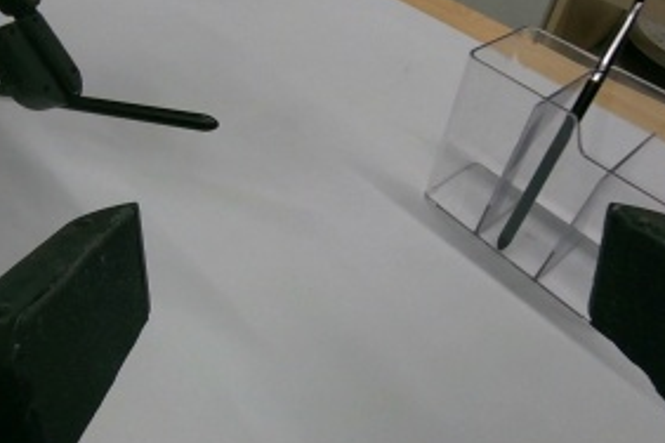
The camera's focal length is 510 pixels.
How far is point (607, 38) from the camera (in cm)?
188.6
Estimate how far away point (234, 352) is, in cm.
23.6
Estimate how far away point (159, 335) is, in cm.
23.8
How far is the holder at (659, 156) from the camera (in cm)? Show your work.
Real size ≈ 11.2 cm
Edge pixels: (536, 276), (634, 77)
Size in the image = √((634 - 536)² + (276 - 77)²) = 222 px
Distance = focal length · real size / size in the image = 510 · 11.2 / 222 = 25.7 cm
